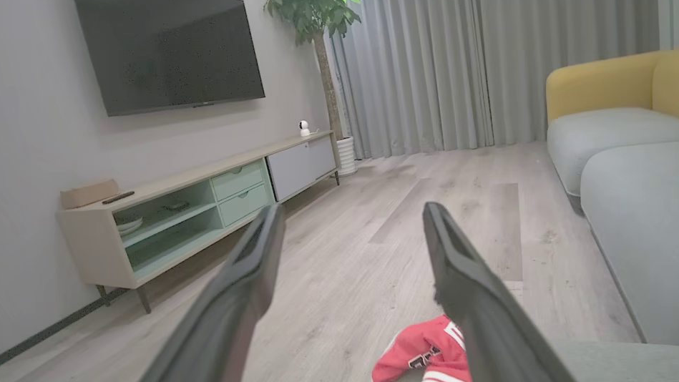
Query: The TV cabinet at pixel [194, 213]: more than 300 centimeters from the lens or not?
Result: no
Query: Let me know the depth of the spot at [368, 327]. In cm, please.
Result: 117.0 centimeters
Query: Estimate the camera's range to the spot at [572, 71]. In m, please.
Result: 2.396 meters
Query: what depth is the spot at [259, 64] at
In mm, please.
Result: 2834 millimeters
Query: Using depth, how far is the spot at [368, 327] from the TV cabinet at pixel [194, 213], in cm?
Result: 113.0 centimeters
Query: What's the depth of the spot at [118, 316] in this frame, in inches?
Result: 64.0 inches
